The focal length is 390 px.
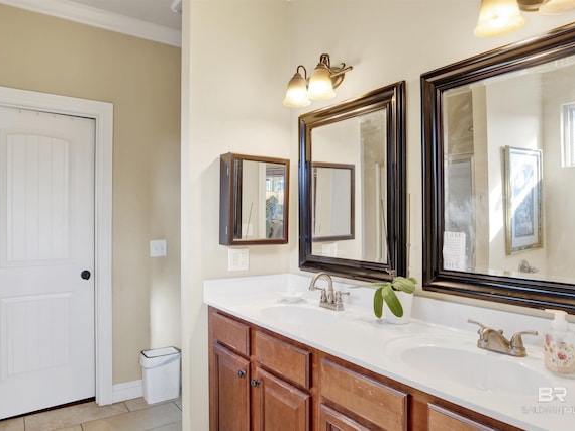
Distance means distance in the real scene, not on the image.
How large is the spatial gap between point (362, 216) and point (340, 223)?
0.53ft

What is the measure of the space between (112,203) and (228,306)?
4.59 ft

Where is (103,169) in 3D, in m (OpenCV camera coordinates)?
(-1.30, -0.33, 2.75)

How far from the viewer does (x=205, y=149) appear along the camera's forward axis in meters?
2.13

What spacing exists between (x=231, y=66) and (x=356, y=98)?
0.77 m

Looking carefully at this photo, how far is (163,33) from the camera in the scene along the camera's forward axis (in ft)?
9.77

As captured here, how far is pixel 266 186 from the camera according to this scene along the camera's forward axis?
2198mm

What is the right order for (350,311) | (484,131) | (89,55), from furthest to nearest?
(89,55) > (350,311) > (484,131)

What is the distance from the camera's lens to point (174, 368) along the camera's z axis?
2855 millimetres

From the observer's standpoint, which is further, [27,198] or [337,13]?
[27,198]

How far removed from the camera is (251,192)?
215 cm

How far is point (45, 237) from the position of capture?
262 cm

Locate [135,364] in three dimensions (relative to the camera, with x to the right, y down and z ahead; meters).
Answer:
(-1.12, 1.10, 2.88)

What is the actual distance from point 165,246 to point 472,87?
235cm

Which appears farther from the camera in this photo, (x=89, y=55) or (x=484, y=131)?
(x=89, y=55)

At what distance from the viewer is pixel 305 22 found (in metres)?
2.30

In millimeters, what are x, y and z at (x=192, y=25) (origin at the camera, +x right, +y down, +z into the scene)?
(-511, -1021, 2100)

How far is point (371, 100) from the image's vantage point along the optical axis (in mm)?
1860

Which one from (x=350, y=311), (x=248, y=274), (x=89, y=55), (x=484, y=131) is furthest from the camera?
(x=89, y=55)

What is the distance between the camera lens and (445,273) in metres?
1.53

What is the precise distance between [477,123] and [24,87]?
105 inches

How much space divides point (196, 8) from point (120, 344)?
2288 millimetres
